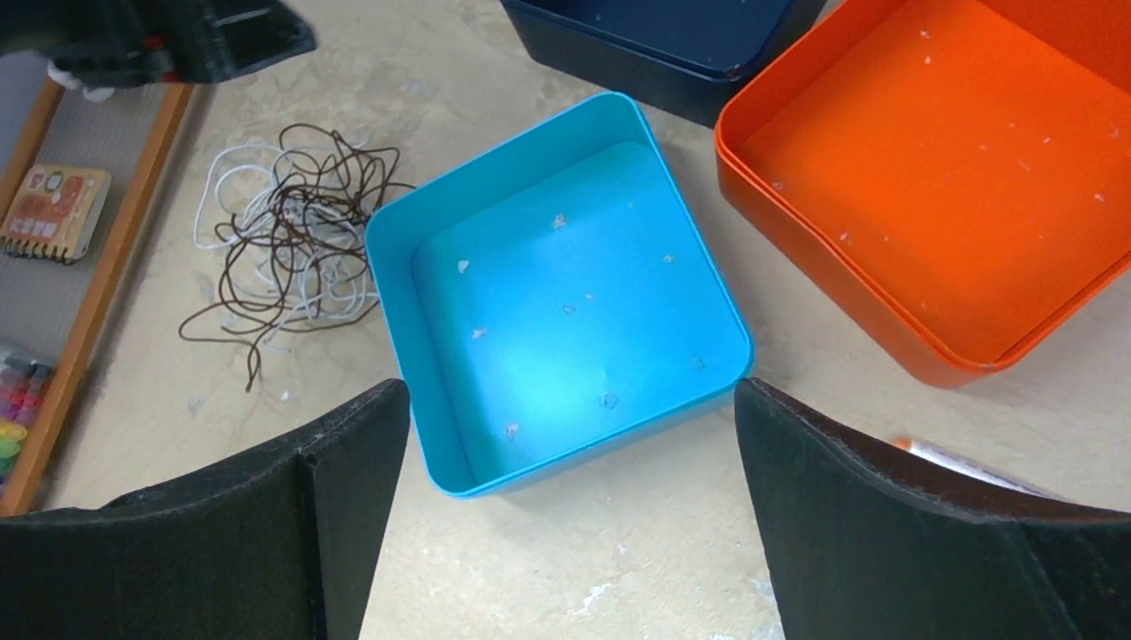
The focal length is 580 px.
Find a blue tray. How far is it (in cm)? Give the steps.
Position in the image: (571, 339)
Edge pixels: (402, 373), (696, 231)
Size in pixels = √((696 - 402)² + (373 - 231)²) = 326 px
Real size ≈ 19.5 cm
Distance from the camera = focal length · real size / size in pixels = 580 · 19.5 / 326 = 34.7 cm
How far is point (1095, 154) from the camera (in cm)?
30.2
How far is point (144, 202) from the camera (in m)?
0.477
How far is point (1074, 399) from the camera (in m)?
0.283
